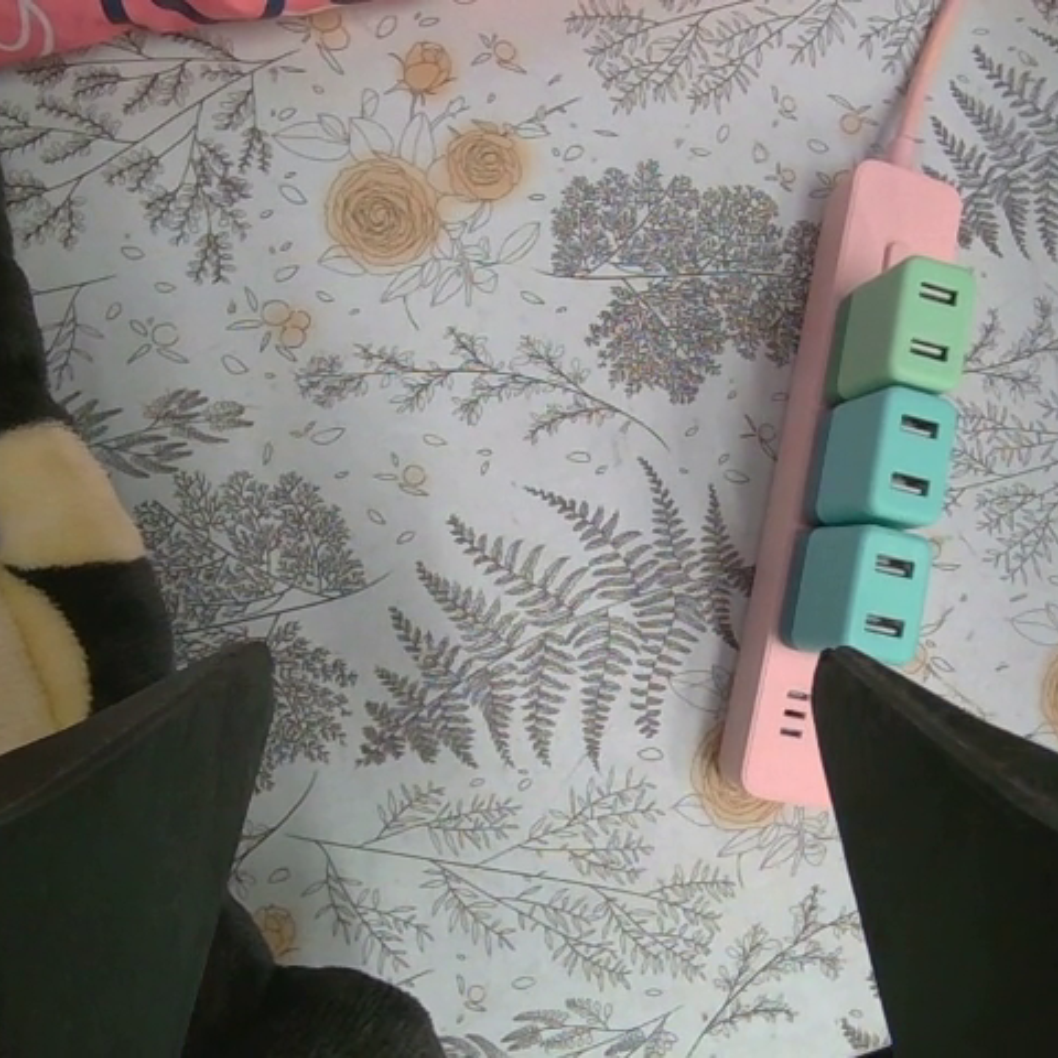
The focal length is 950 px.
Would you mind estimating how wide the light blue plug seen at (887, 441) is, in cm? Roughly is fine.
4 cm
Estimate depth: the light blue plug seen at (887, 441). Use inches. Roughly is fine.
11 in
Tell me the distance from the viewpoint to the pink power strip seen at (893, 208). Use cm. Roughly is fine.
34 cm
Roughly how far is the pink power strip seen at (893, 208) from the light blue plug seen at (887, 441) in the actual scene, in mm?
109 mm
